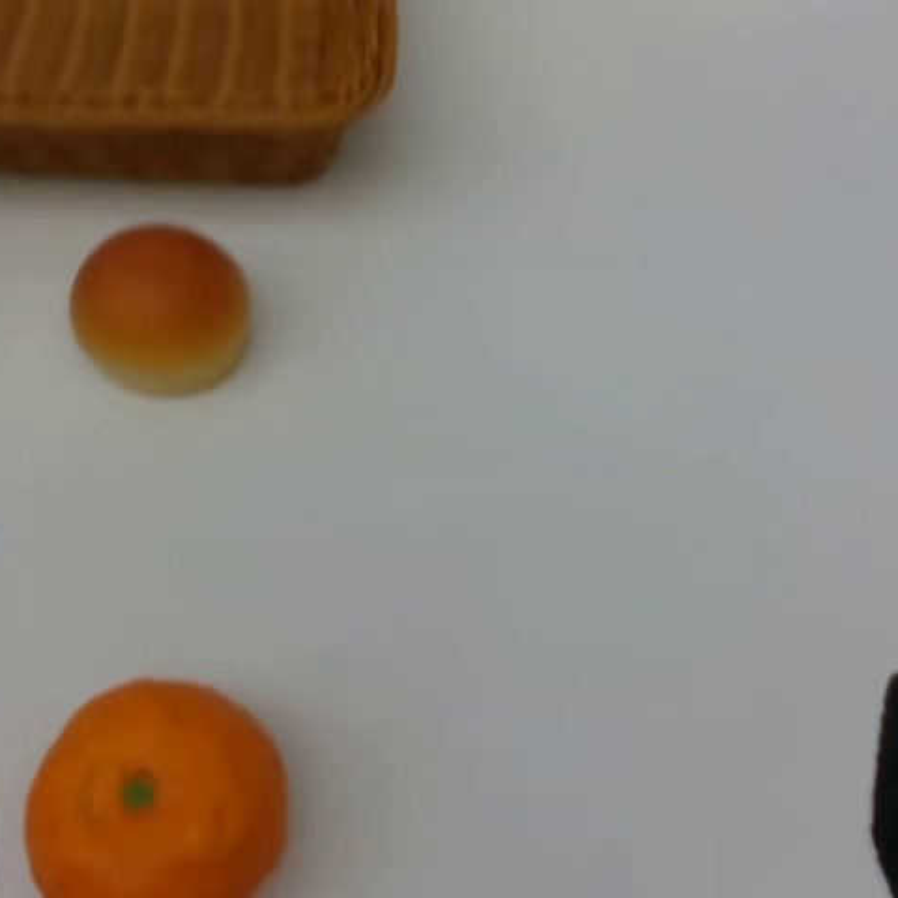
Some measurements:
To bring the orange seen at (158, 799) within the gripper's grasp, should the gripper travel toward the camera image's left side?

Yes.

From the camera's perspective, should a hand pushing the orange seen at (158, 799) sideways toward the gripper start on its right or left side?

Left.

